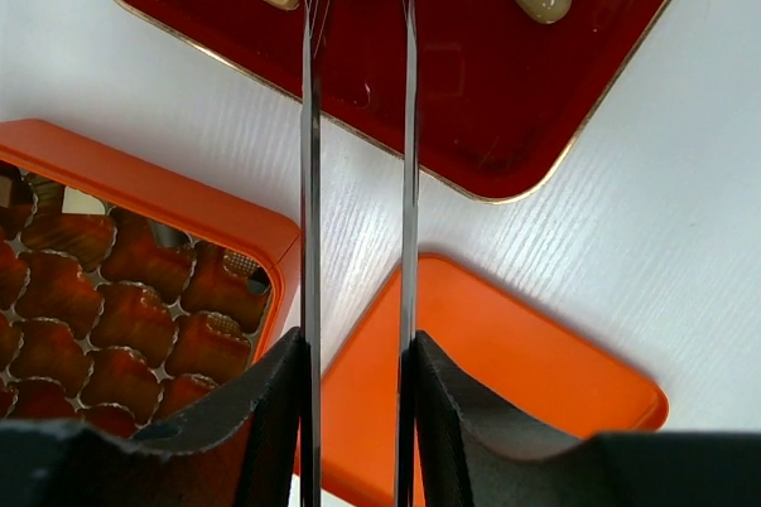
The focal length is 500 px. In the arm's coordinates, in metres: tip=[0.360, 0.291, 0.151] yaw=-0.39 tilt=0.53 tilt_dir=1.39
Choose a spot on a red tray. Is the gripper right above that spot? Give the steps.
Red tray: at (511, 85)
Going straight down, the gripper lands at: (390, 227)
Gap right in the picture ≈ 0.056 m
Gap up in the picture ≈ 0.074 m
Picture right, in the arm's axes = (cos(yaw), sin(yaw)) = (cos(-0.39), sin(-0.39)) = (0.925, -0.380)
Picture up, in the arm's axes = (-sin(yaw), cos(yaw)) = (0.380, 0.925)
Move = gap right × picture right + gap up × picture up = 0.056 × (0.925, -0.380) + 0.074 × (0.380, 0.925) = (0.080, 0.047) m
Goal = tip + move = (0.360, 0.291) + (0.080, 0.047) = (0.440, 0.338) m
Distance to move = √(0.080² + 0.047²) = 0.093 m
Lined up (within 0.02 m)? 0.093 ≥ 0.02, so no
